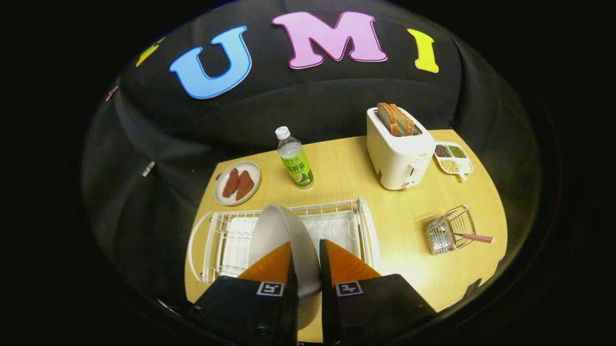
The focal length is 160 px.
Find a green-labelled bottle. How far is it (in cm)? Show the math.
Pixel: (295, 158)
Opposite edges: (282, 162), (304, 151)
Apparent span = √((304 − 282)² + (162 − 151)²) = 25 px
Real span ≈ 6.0 cm
Distance from the camera = focal length × real span ÷ apparent span = 160 × 6.0 ÷ 25 = 38.4 cm
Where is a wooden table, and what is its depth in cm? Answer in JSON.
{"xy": [404, 250], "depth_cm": 29.2}
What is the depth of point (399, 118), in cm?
32.2
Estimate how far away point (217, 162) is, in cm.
70.7
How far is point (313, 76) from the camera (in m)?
0.414
